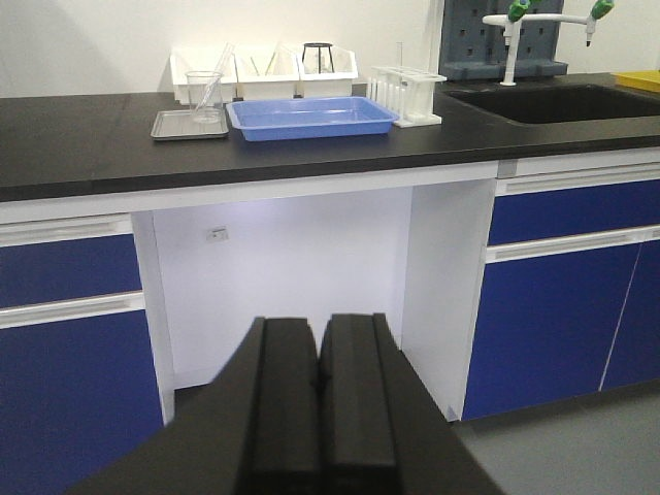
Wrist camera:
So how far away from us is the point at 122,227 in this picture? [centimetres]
82.6 centimetres
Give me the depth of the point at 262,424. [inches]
3.3 inches
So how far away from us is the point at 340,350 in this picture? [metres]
0.098 metres
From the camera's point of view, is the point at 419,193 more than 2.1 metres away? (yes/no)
no
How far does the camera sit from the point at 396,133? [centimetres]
100.9 centimetres
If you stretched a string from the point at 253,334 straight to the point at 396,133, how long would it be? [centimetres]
94.0 centimetres
